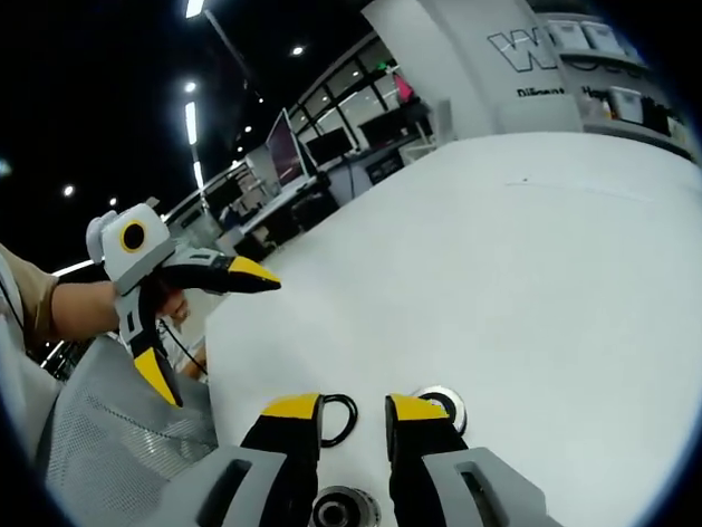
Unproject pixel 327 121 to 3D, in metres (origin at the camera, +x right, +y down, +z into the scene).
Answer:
(-0.462, -2.783, 3.992)

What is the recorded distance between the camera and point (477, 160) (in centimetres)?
52.7

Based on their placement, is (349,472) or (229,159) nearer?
(349,472)

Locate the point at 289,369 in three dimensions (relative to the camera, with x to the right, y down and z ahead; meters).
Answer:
(-0.066, 0.111, 0.226)

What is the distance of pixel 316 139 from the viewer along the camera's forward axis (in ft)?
7.716

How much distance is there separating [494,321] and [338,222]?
1.482 ft

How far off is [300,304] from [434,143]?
1.916 metres

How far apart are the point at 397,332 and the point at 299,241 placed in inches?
17.36

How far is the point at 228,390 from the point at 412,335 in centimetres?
23.3

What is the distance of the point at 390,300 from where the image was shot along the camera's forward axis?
0.245 metres

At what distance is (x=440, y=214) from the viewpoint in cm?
35.7

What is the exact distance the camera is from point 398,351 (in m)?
0.186

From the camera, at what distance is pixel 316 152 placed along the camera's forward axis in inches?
93.79

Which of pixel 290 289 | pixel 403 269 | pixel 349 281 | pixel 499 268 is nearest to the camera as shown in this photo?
pixel 499 268

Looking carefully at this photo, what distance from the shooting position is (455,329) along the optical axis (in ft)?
0.575

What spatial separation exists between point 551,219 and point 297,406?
327 millimetres

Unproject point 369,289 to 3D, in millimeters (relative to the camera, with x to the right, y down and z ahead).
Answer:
(23, 31, 280)

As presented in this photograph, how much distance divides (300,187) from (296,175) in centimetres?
8.9

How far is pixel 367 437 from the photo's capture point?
132 mm

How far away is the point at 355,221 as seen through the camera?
517 millimetres

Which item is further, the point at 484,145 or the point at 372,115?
the point at 372,115

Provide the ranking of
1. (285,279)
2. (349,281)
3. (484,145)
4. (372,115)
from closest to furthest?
(349,281) < (285,279) < (484,145) < (372,115)

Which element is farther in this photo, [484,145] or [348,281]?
[484,145]
